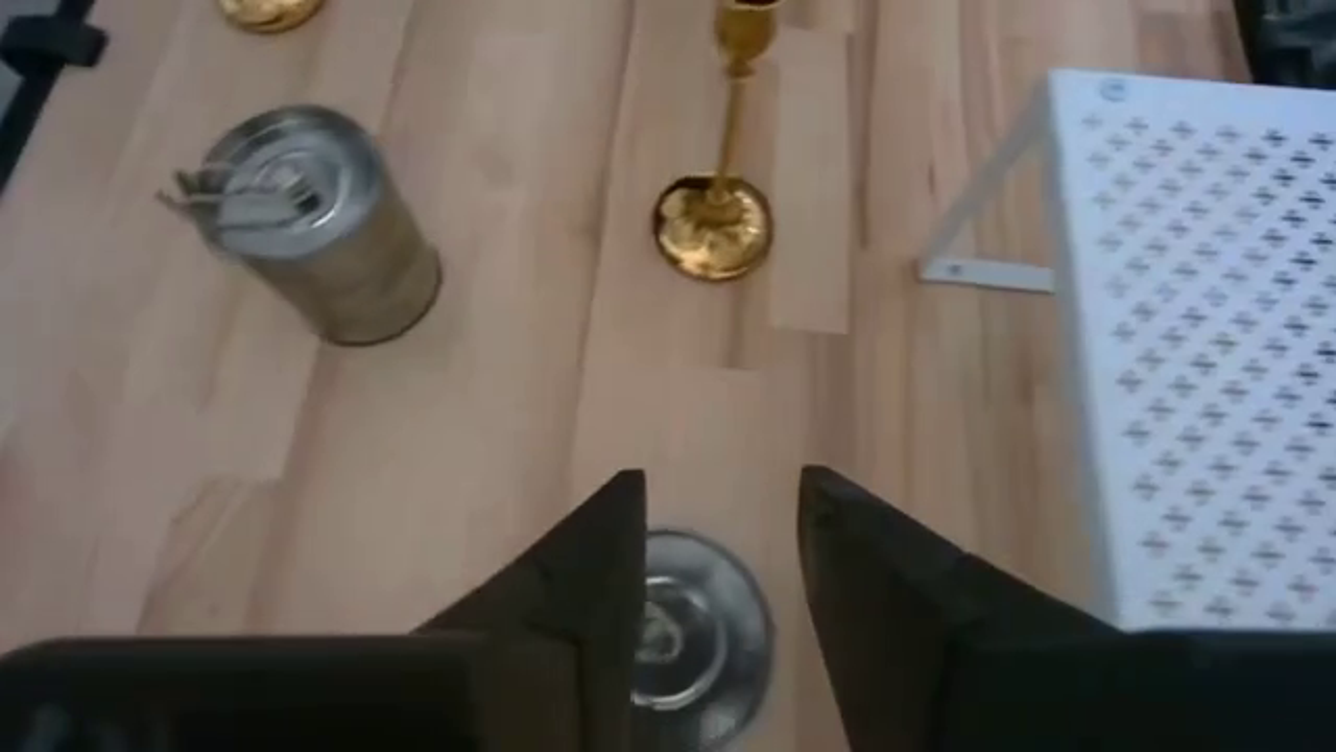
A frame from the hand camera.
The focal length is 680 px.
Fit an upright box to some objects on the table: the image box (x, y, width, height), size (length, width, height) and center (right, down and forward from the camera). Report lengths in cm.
metal canister: [163, 104, 280, 241]; [7.4, 7.4, 9.1]; [-15.5, -6.2, 31.7] cm

